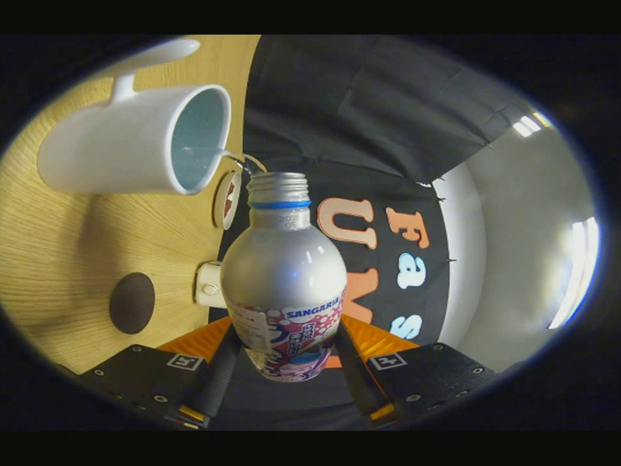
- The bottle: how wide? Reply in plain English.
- The bottle: about 6.2 cm.
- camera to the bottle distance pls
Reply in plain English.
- The bottle sits about 8.7 cm away.
